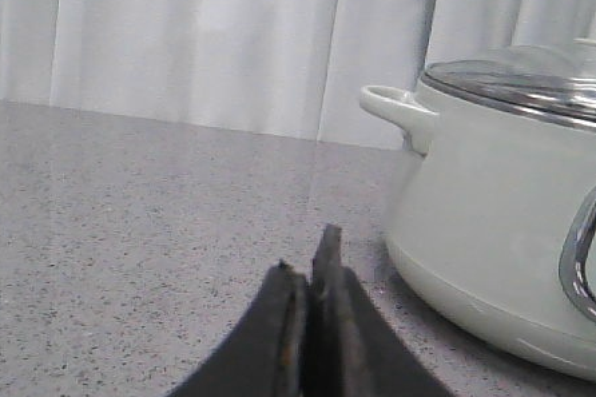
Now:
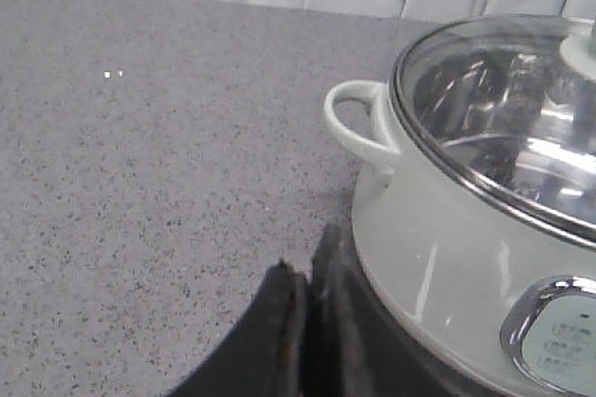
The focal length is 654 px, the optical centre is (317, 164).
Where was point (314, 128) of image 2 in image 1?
[335, 204]
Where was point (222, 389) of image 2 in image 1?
on the gripper
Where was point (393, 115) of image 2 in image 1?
[430, 90]
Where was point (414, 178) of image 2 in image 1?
[455, 127]
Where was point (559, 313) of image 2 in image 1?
out of view
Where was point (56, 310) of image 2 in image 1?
[77, 292]
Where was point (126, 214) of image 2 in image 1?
[151, 239]
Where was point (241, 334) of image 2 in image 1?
on the gripper
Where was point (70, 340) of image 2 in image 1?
[90, 312]
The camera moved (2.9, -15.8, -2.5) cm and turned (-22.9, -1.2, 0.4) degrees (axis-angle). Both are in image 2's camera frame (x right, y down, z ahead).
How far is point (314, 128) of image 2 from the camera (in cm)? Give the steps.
In image 1: (335, 204)
Lens distortion: small
Corrected for the turn = (335, 204) rotated by (22.9, 1.2, -0.4) degrees = (350, -67)
Shift in y = -67 - 128 = -195 px
Pixels from centre = -67 - 164 = -231 px
Depth = (focal length * move down - pixels from centre * move ahead) / shift = (654 * (-15.8) - (-231) * (-2.5)) / (-195) = (-10333.2 - 577.5) / (-195) = -10910.7 / (-195) = 56.0 cm
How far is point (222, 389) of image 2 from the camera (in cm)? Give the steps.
In image 1: it moves with the camera, so can't triangulate
Depth ~ 7.2 cm
